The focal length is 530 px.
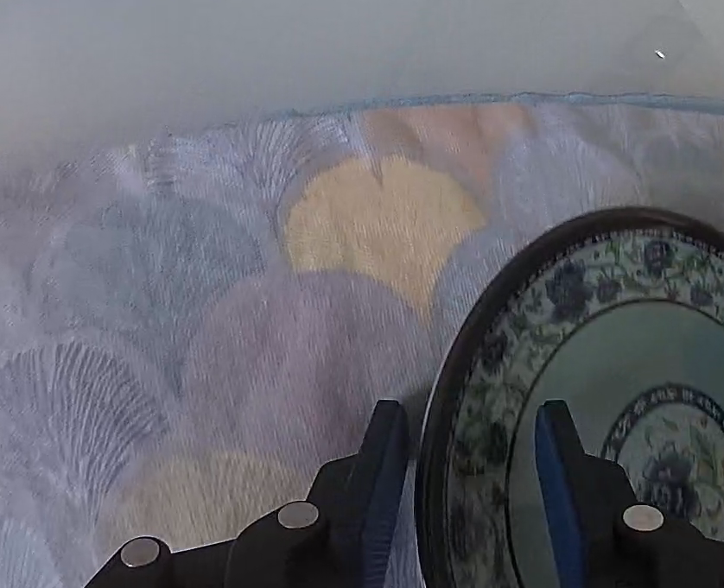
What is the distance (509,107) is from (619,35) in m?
0.104

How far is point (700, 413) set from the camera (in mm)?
141

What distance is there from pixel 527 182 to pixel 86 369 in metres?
0.136

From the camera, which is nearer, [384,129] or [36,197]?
[36,197]

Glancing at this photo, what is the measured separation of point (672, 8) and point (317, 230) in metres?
0.267

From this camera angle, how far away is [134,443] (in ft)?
0.363

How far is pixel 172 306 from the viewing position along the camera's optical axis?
123mm

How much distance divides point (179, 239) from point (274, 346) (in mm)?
36

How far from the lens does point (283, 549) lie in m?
0.072

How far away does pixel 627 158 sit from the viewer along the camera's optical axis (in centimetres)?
17.3

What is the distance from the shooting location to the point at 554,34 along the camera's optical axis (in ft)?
0.643

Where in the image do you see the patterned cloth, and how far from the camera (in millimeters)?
(127, 308), 120 millimeters

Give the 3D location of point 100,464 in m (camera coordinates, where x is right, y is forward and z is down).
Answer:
(-0.061, 0.107, 0.038)

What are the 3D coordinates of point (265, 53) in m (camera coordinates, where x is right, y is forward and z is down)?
(-0.034, 0.159, -0.077)

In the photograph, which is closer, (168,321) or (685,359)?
(168,321)

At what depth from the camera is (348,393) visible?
125mm

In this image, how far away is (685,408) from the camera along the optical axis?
14.1cm

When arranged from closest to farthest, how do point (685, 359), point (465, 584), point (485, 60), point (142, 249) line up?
1. point (465, 584)
2. point (142, 249)
3. point (685, 359)
4. point (485, 60)
